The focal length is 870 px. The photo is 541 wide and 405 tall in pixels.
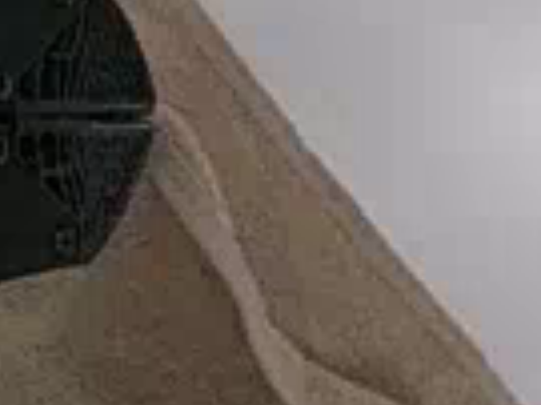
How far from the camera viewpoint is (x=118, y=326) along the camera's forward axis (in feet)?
0.877

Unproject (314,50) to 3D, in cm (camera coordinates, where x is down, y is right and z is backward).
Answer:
(-5.6, 1.7, -31.6)

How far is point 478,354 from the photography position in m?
0.330

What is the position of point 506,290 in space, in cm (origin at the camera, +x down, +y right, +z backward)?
(3.5, 9.4, -33.8)

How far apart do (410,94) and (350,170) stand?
0.040 metres

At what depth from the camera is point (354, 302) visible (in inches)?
12.32

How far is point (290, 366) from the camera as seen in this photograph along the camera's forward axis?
29.1cm

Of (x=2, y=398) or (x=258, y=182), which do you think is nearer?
(x=2, y=398)

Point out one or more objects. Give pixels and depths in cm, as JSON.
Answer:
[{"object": "towel", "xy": [370, 322], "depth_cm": 31.4}]

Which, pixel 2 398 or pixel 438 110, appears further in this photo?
pixel 438 110

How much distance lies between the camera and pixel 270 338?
0.959 ft

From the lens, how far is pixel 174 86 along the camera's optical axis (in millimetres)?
296

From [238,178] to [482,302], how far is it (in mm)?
109

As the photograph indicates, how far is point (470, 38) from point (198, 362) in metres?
0.166

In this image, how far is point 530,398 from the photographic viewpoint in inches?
13.30

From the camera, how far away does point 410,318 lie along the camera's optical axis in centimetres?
32.1

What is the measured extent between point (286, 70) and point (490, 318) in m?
0.124
